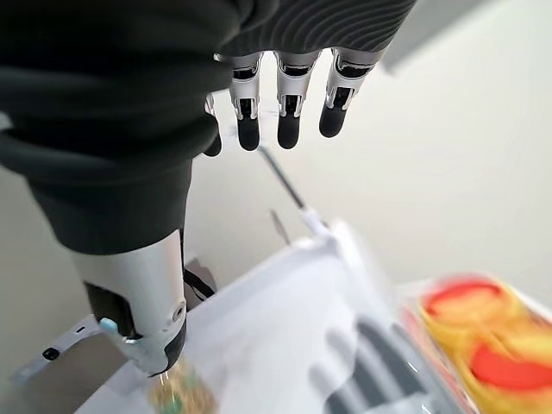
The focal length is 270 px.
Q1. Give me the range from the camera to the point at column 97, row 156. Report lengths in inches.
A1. Approx. 1.8 inches.

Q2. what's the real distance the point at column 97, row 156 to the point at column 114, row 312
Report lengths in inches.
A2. Approx. 1.7 inches.

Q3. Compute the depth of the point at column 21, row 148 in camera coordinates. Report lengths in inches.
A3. Approx. 1.8 inches.

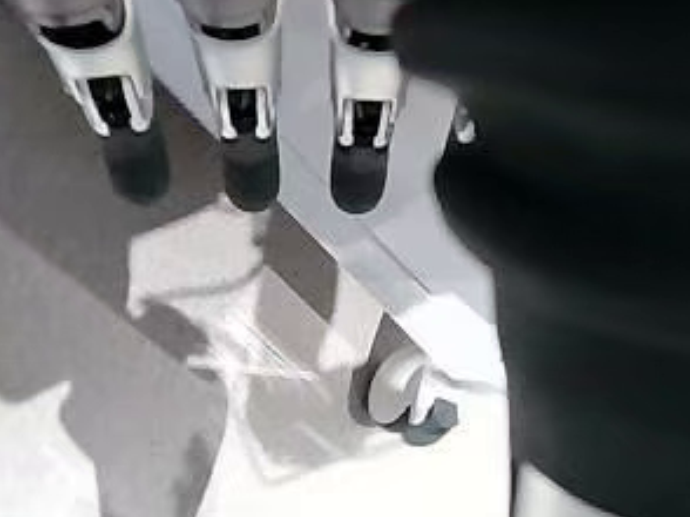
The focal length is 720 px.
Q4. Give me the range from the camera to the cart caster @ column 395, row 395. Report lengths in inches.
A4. Approx. 29.0 inches.

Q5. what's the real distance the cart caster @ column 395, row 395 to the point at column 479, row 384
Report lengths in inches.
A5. Approx. 4.3 inches.

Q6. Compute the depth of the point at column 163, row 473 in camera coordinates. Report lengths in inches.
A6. Approx. 26.4 inches.

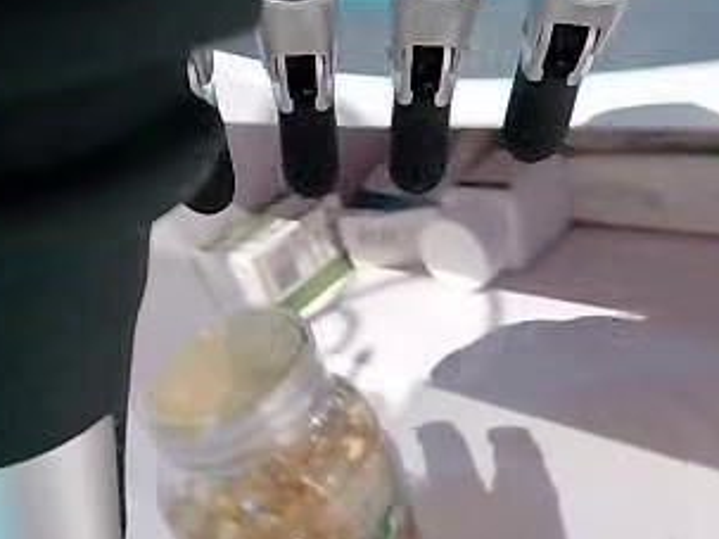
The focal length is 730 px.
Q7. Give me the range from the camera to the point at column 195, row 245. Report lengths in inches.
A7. Approx. 13.3 inches.

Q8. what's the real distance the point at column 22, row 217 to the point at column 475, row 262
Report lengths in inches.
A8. Approx. 10.5 inches.

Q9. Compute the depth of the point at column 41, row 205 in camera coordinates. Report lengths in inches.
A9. Approx. 2.0 inches.

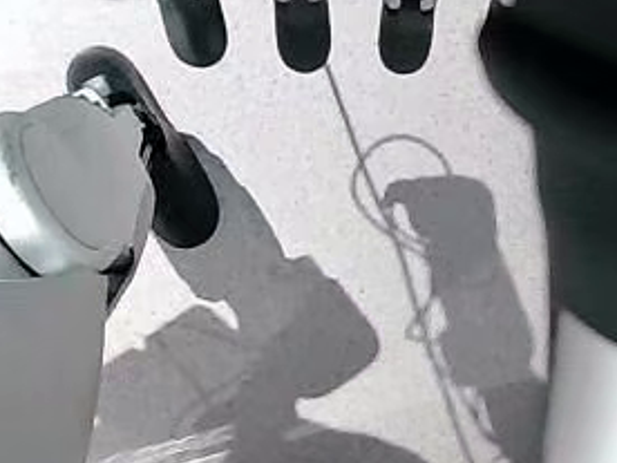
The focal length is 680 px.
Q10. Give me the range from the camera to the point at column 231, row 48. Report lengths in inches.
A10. Approx. 25.5 inches.

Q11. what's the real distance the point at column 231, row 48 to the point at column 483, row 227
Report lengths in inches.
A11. Approx. 12.3 inches.

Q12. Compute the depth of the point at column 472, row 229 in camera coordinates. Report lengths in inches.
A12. Approx. 28.1 inches.

